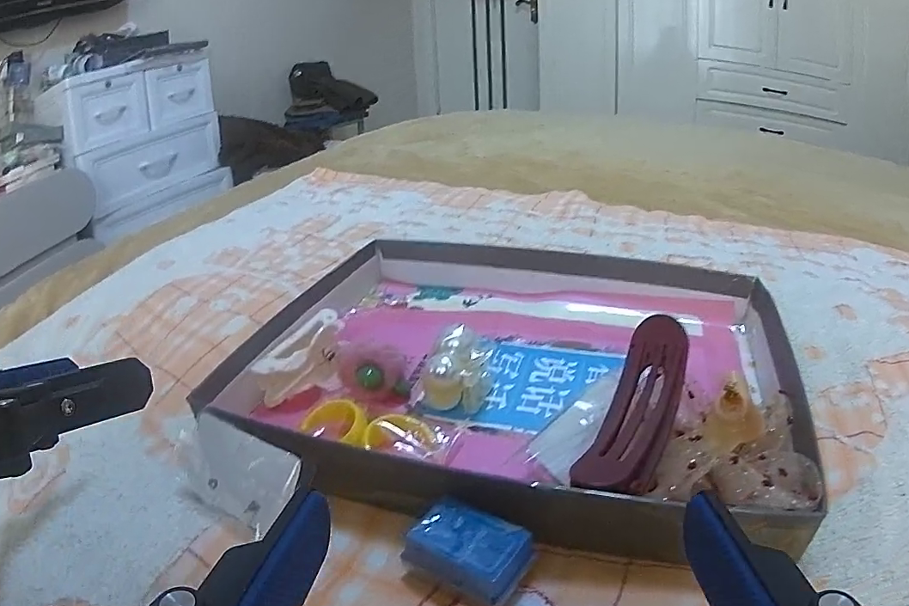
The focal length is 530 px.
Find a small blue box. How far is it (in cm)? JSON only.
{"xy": [470, 552], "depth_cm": 18.3}
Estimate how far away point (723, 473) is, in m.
0.205
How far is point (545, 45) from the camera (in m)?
2.349
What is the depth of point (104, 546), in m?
0.186
